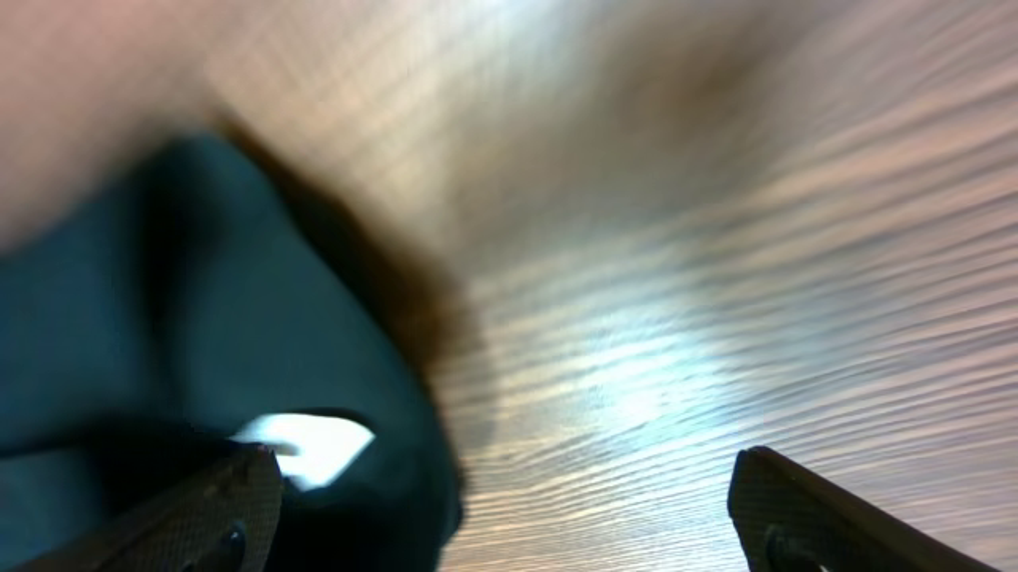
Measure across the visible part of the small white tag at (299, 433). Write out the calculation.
Physical size ≈ 3.6 cm
Edges: (274, 414), (345, 468)
Apparent size = √((345 − 274)² + (468 − 414)²) = 89 px
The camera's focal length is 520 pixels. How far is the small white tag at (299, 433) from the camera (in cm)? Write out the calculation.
Distance = focal length × physical size ÷ apparent size = 520 × 3.6 ÷ 89 = 21.0 cm
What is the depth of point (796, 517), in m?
0.075
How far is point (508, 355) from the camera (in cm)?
19.0
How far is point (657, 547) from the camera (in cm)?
22.0
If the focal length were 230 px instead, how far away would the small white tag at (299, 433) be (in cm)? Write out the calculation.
Distance = focal length × physical size ÷ apparent size = 230 × 3.6 ÷ 89 = 9.3 cm
